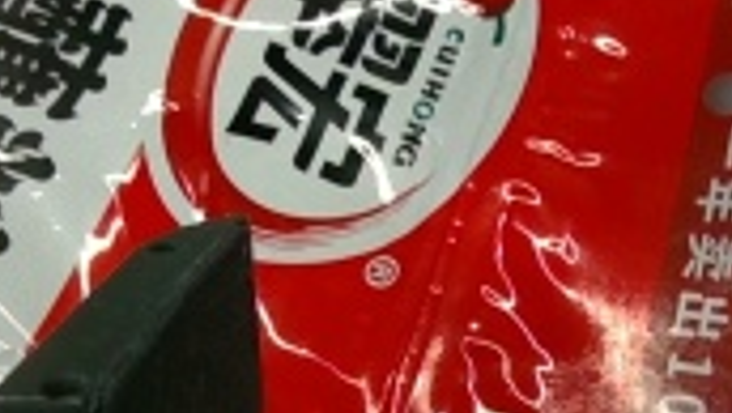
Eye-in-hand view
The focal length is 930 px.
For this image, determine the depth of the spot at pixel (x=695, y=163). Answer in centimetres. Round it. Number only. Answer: 13
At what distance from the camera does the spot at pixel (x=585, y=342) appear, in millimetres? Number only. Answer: 125
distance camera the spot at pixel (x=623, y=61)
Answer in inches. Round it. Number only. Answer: 6
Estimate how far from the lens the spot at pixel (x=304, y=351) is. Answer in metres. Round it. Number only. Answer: 0.14
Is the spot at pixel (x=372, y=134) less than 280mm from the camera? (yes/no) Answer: Yes
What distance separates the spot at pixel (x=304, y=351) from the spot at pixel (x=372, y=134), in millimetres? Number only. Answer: 38
